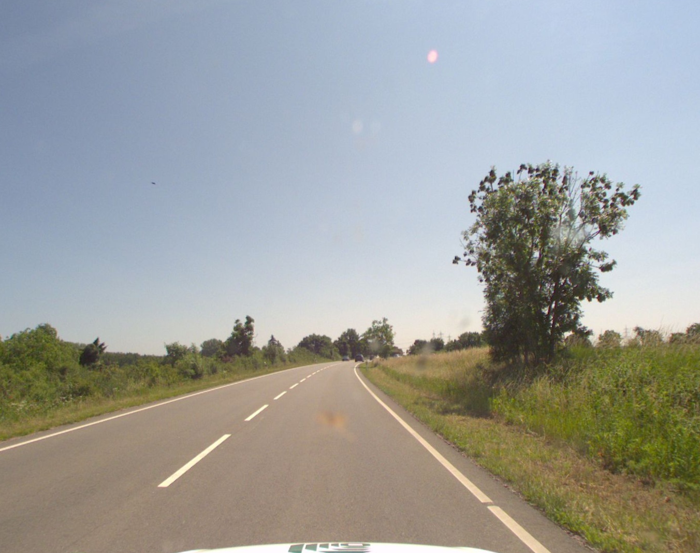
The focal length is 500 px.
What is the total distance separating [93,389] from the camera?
1846 centimetres

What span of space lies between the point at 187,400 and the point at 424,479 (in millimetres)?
12616

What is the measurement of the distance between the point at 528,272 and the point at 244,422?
1100 centimetres

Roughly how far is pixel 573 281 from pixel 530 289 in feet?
4.51

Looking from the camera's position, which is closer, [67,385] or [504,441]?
[504,441]

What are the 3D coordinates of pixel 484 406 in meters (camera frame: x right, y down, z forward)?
(3.69, 3.56, 13.73)

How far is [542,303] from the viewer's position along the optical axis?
1726 cm

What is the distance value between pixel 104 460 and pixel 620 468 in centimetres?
722

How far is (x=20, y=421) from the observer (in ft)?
39.2

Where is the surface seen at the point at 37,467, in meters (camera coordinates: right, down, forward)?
(-4.34, 2.58, 6.41)

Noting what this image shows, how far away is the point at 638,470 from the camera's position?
21.1 feet

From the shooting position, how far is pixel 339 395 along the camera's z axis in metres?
18.6

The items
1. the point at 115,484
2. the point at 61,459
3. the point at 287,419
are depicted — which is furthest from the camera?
the point at 287,419

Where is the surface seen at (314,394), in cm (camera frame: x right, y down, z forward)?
(-138, 449, 1885)

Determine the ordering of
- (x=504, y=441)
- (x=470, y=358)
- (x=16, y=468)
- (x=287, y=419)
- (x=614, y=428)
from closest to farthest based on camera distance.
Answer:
(x=16, y=468), (x=614, y=428), (x=504, y=441), (x=287, y=419), (x=470, y=358)

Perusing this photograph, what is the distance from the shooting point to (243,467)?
641 cm

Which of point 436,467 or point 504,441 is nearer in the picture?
point 436,467

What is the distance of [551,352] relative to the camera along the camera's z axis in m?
16.7

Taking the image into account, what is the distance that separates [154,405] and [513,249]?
12494mm

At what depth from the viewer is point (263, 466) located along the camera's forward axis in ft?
21.0

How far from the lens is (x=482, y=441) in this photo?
8.43 m

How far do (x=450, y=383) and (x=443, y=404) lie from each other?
5194mm
